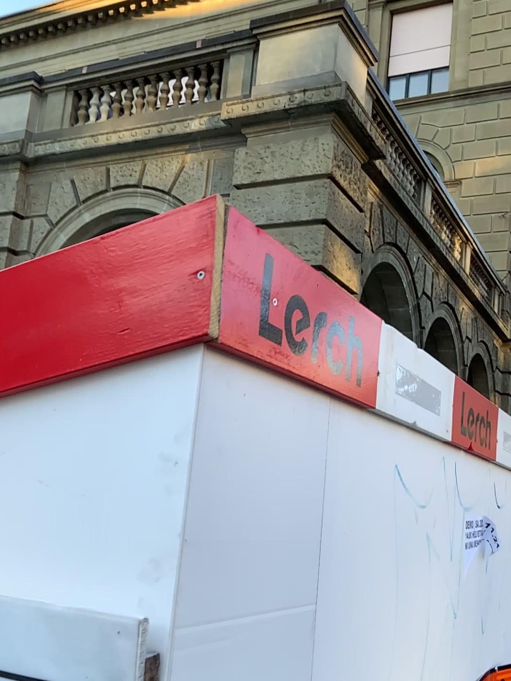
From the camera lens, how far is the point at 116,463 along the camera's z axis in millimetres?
813

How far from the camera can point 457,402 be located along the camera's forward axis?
174cm

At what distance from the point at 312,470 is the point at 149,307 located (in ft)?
1.22

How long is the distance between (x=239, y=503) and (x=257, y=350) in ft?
0.57

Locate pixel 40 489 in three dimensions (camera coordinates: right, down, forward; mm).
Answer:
(-237, 163, 846)

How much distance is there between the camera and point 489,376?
1.89 meters

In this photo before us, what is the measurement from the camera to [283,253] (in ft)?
3.04

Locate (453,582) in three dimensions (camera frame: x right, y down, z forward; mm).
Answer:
(449, 550, 1725)

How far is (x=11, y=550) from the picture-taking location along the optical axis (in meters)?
0.84

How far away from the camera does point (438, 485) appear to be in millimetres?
1634

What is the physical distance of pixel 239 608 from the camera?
862 millimetres

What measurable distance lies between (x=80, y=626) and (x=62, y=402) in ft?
0.81

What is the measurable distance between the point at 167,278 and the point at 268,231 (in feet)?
2.69

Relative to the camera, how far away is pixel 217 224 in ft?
2.67

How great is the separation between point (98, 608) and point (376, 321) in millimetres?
687

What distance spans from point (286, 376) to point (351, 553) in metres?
0.37

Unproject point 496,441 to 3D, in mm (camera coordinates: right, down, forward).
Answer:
(675, 283, 2141)

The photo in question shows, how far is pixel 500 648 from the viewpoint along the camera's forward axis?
226 centimetres
